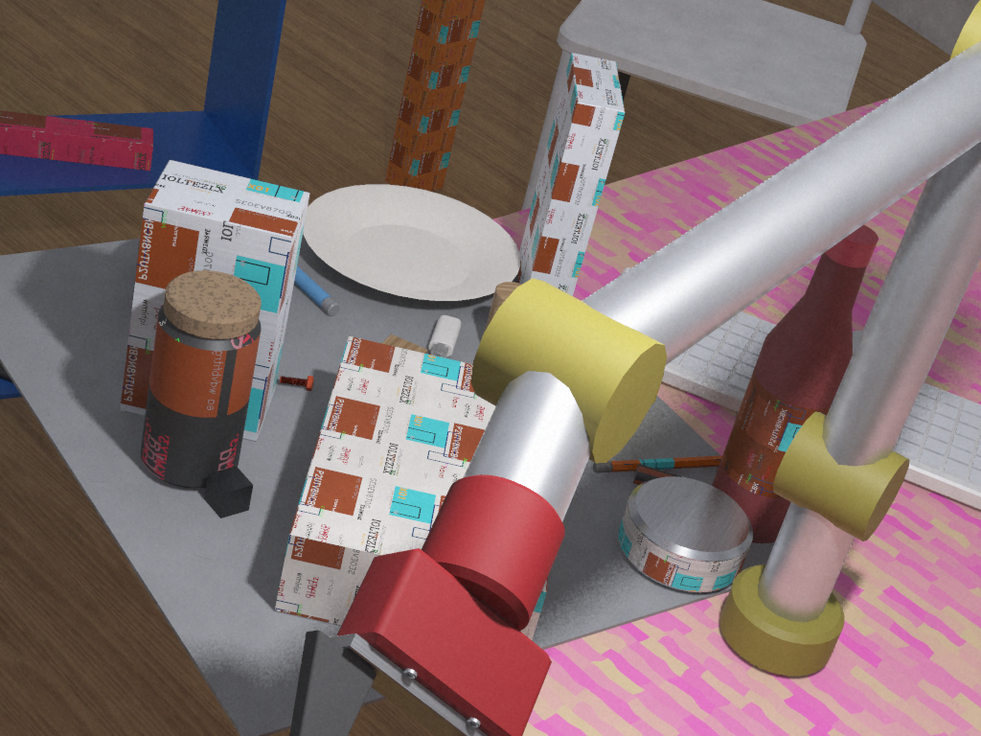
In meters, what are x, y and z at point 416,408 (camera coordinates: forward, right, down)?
(1.109, -0.048, 0.026)

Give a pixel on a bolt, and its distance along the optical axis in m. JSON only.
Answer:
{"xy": [298, 381], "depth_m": 1.202}

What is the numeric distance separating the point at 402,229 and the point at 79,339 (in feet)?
1.056

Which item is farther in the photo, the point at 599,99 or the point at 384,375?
the point at 599,99

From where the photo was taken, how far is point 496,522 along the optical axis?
644mm

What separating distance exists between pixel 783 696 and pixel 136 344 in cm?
46.8

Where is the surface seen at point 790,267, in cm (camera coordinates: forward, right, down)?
(76.7, 13.5, -4.5)

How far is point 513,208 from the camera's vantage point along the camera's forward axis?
119.32 inches

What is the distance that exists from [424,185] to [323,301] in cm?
171.7

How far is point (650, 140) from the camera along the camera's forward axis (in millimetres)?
3395

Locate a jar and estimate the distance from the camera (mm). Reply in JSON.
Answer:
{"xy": [200, 377], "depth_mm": 1035}

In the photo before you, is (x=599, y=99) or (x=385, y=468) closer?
(x=385, y=468)

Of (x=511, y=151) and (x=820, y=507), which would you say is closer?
(x=820, y=507)

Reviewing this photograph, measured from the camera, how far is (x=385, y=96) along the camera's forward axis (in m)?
3.299

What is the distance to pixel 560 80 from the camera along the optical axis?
8.402 ft

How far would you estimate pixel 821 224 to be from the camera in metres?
0.773

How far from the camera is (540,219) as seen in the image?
1.325 m

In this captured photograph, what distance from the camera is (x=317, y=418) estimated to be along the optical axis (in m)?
1.181

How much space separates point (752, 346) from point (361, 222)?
33.4 cm
